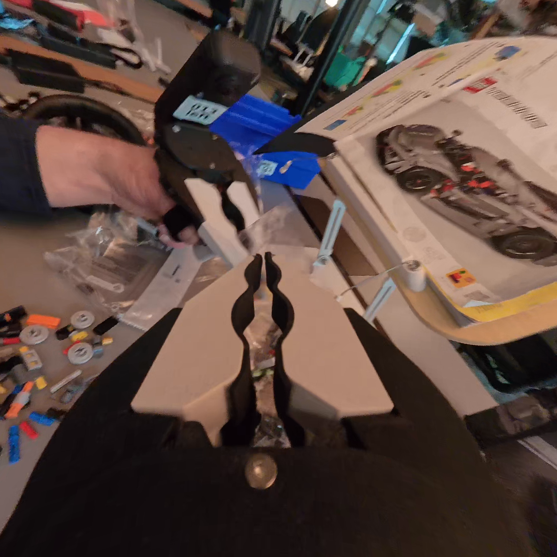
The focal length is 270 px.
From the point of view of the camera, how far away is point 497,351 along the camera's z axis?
107.5cm

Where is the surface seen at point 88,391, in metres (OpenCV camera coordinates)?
(-0.047, 0.028, 0.064)

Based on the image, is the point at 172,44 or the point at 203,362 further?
the point at 172,44

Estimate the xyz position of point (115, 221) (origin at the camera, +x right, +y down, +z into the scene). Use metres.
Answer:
(-0.204, -0.071, 0.329)

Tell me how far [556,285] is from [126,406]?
0.945 ft

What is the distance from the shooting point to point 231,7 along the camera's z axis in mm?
3581

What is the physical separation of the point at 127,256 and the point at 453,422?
35.1 centimetres

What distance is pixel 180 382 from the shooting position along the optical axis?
67mm

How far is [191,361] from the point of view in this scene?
7.3 centimetres

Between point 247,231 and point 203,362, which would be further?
point 247,231

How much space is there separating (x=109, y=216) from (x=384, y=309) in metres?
0.462

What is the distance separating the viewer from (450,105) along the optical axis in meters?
0.328

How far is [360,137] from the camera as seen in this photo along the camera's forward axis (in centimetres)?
35.5

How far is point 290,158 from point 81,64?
0.457 m

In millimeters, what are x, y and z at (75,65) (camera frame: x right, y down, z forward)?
(-406, -422, 525)

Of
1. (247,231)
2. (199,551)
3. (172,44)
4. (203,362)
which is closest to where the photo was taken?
(199,551)

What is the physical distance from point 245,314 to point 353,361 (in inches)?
1.64

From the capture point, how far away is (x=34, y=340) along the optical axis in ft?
0.727

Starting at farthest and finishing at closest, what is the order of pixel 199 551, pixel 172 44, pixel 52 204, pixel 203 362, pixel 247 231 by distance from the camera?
pixel 172 44 → pixel 52 204 → pixel 247 231 → pixel 203 362 → pixel 199 551

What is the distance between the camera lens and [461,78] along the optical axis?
0.390m

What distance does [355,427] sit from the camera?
0.061 meters

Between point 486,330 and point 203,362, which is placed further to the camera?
point 486,330

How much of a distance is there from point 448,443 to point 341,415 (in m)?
0.022
